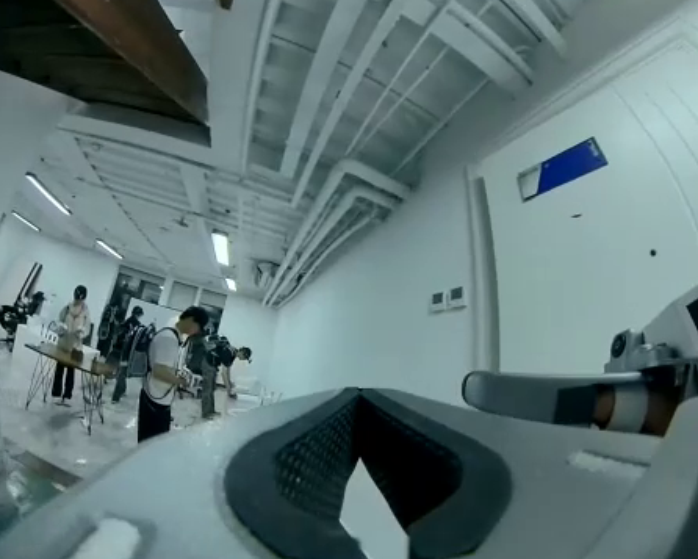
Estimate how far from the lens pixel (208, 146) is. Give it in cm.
about 128.1 cm
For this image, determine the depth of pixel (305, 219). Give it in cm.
about 179.8 cm
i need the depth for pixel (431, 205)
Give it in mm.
about 1155 mm
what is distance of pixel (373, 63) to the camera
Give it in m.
about 0.904 m
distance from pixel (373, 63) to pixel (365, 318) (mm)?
about 1457 mm
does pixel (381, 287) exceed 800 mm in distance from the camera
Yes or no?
yes
